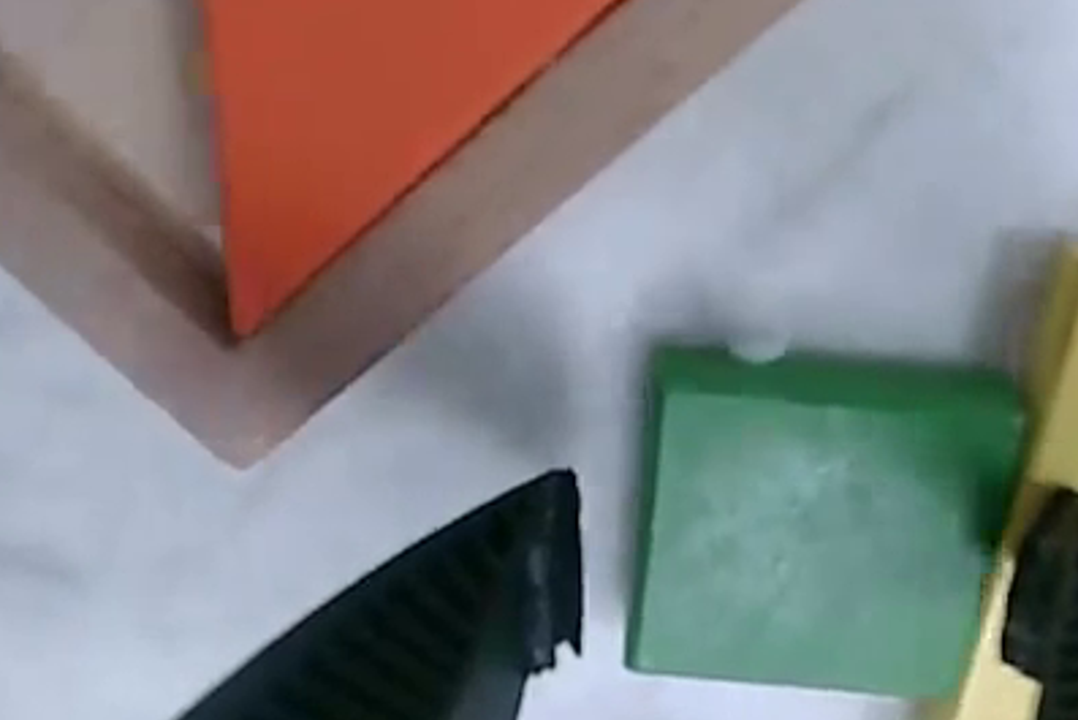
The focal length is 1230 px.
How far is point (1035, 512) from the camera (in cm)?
11.9
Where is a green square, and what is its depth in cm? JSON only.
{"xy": [813, 514], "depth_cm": 12.2}
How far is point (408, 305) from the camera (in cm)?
11.4
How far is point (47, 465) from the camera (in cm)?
12.5
